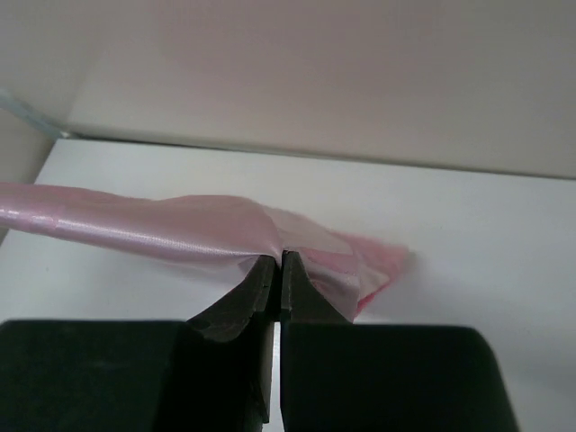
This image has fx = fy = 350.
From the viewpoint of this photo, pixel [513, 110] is 0.382 metres away.
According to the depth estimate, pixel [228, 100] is 0.502 metres from the camera.
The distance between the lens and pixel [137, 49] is 0.437 metres.
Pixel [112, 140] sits 0.755 metres from the camera.
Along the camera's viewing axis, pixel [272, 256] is 0.137 metres out.
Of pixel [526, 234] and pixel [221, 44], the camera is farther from pixel [526, 234].
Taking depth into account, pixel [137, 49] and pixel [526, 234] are 0.550 metres apart.
